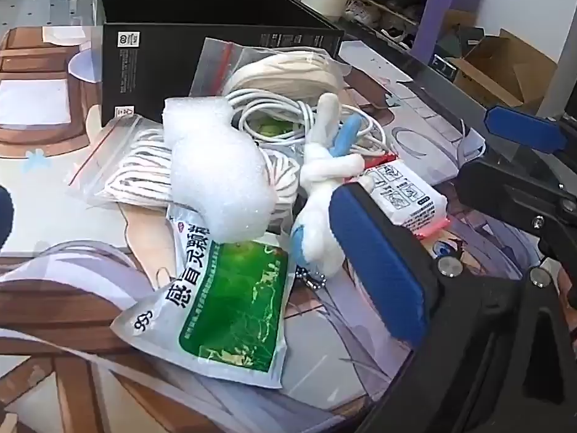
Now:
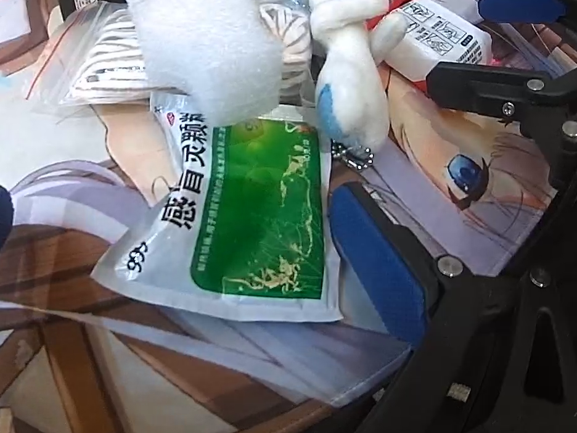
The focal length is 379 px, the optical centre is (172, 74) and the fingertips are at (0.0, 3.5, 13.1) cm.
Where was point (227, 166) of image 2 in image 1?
[217, 270]
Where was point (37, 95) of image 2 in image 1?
[77, 185]
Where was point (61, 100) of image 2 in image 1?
[96, 193]
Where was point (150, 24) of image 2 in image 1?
[184, 161]
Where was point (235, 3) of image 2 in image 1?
[249, 157]
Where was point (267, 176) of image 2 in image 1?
[244, 282]
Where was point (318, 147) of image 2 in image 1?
[286, 267]
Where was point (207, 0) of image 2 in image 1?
[229, 150]
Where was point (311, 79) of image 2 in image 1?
[291, 216]
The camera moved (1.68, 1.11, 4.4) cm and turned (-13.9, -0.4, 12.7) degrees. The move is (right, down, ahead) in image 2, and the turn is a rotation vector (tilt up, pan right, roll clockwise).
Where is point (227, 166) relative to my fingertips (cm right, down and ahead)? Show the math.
Match in image 1: (217, 270)
Lens distortion: too large to triangulate
Depth by eye ~ 11.7 cm
Right of the camera = (x - centre x) * depth / focal length = (227 - 172) * 11.7 / 379 = 1.7 cm
Down from the camera = (y - centre y) * depth / focal length = (166 - 74) * 11.7 / 379 = 2.8 cm
From the fingertips = (right, down, depth) - fingertips = (1.7, 2.8, 11.7) - (0.0, 3.5, 13.1) = (1.7, -0.7, -1.4) cm
Is that point where the fingertips would close? yes
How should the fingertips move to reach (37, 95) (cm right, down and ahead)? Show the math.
Match in image 1: (77, 185)
Lens distortion: small
Corrected for the turn = (77, 185) rotated by (13.9, 0.4, -12.7) degrees = (100, 107)
Disparity in x = 100 - 37 = 63 px
Pixels from centre = 100 - 172 = -72 px
Depth = (focal length * move right - pixels from centre * move ahead) / disparity = (379 * 1.68 - (-72) * 4.4) / 63 = (636.72 - (-316.8)) / 63 = 953.52 / 63 = 15.1 cm
Right of the camera ~ -5.6 cm
Down from the camera ~ 0.9 cm
From the fingertips = (right, down, depth) - fingertips = (-5.6, 0.9, 15.1) - (0.0, 3.5, 13.1) = (-5.6, -2.6, 2.0) cm
Is that point where the fingertips would close? no
